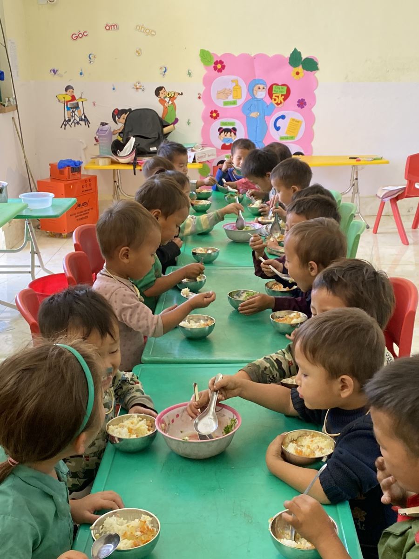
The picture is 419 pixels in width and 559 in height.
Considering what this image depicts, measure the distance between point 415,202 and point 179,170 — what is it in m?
3.80

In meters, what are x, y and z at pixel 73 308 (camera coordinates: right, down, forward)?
(-0.35, 0.07, 1.44)

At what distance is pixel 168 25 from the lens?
6.04 meters

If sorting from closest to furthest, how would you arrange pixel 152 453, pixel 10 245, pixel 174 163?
pixel 152 453
pixel 174 163
pixel 10 245

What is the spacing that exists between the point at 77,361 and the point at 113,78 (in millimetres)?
5732

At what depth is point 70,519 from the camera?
3.59 ft

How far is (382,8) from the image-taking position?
6.12 metres

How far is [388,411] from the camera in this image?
93 centimetres

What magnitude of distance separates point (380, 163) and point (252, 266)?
401cm

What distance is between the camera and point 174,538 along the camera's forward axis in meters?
1.05

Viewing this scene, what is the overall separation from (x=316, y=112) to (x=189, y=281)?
4.71 m

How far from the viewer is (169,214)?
2.56 meters

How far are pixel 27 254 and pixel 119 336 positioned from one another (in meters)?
3.75

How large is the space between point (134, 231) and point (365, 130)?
5.31m

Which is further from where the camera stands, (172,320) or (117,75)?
(117,75)

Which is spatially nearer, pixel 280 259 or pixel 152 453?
pixel 152 453

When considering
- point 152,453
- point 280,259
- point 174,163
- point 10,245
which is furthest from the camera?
point 10,245

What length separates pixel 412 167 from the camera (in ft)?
18.9

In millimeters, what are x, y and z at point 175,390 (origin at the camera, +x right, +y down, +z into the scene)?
(-97, 313, 1574)

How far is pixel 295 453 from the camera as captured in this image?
4.11ft

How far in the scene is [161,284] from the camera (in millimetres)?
2318

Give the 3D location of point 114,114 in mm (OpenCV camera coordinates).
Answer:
(-1069, -1863, 6281)
